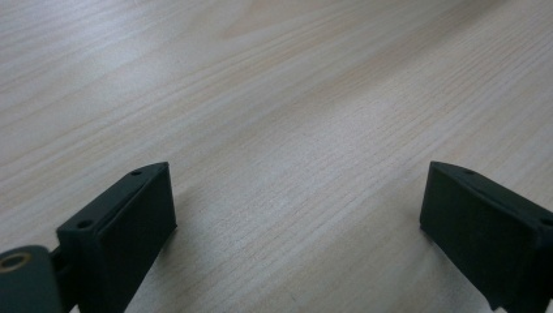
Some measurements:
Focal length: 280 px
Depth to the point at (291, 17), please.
16.0 cm.
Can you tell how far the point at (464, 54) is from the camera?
14.7 cm.
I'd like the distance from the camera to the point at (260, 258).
9.9 cm.
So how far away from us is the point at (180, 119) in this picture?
12.6 cm.
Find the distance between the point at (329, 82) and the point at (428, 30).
6.9 cm.
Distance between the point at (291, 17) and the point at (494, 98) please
11.1 cm.
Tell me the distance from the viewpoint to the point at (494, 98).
13.3 cm.
